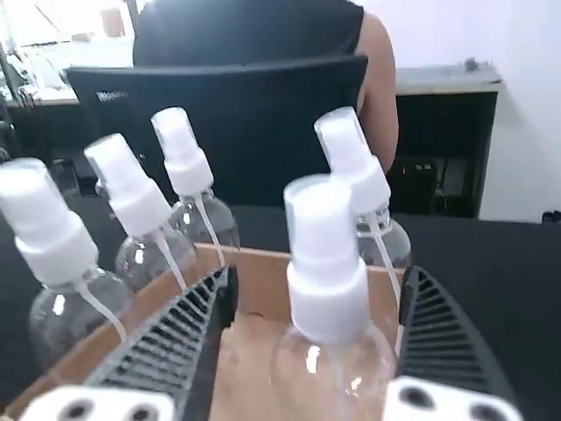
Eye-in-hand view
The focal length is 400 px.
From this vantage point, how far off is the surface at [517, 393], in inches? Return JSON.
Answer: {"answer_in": 7.9}
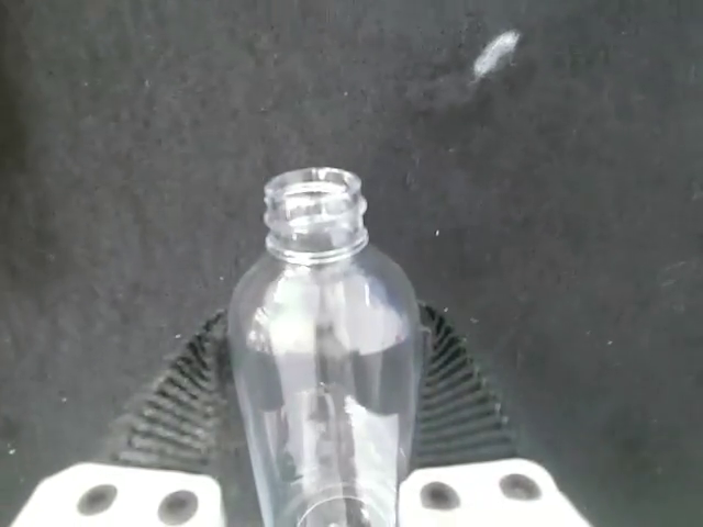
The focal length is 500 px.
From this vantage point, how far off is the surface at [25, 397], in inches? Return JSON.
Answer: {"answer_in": 6.4}
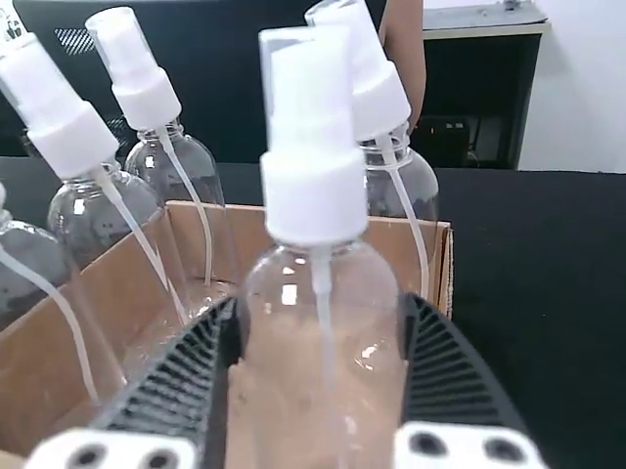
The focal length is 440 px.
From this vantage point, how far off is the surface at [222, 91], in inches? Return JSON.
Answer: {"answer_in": 23.3}
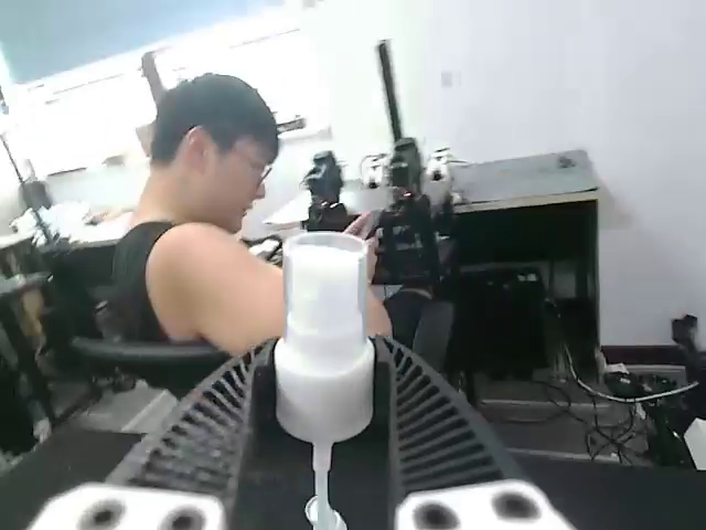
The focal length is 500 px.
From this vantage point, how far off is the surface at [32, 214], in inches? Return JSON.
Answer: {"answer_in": 90.3}
